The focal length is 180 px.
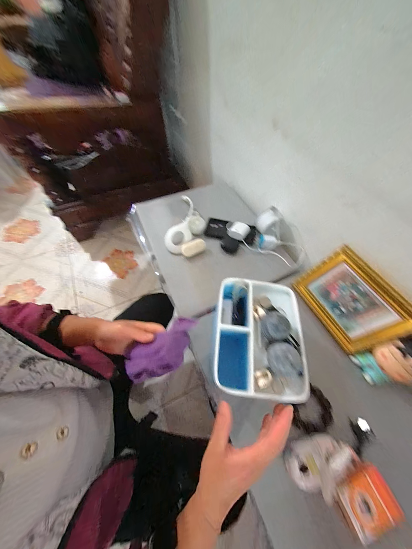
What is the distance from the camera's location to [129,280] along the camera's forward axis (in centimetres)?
97.6

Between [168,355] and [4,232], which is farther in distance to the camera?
[4,232]

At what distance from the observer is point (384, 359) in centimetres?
35.1

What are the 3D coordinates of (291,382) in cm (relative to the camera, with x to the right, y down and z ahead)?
(14.2, 17.9, 29.4)

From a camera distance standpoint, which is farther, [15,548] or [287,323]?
[287,323]

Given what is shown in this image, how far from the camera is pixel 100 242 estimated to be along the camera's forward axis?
42.71 inches

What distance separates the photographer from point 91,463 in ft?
0.767

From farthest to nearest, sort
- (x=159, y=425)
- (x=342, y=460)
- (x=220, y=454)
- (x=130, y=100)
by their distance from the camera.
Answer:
(x=130, y=100), (x=159, y=425), (x=342, y=460), (x=220, y=454)

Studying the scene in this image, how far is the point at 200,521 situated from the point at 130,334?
10.01 inches

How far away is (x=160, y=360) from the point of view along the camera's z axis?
29.5 centimetres

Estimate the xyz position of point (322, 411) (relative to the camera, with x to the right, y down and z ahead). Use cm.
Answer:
(23.2, 27.4, 35.5)

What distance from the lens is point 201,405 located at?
28.15 inches

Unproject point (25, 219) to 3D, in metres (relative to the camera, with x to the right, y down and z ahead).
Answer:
(-1.160, -0.352, 1.143)

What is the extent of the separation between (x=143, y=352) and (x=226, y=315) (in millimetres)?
177

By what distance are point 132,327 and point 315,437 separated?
39.6 cm

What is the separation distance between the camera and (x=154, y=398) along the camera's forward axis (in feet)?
2.381

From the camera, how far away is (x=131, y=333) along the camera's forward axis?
1.035 feet

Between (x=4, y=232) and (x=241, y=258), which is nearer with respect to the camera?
(x=241, y=258)

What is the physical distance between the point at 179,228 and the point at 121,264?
61.4 centimetres

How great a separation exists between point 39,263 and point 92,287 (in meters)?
0.342

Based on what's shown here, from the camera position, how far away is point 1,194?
4.191ft

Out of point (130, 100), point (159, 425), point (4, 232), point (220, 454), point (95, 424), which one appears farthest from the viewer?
point (4, 232)

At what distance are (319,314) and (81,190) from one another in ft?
3.837
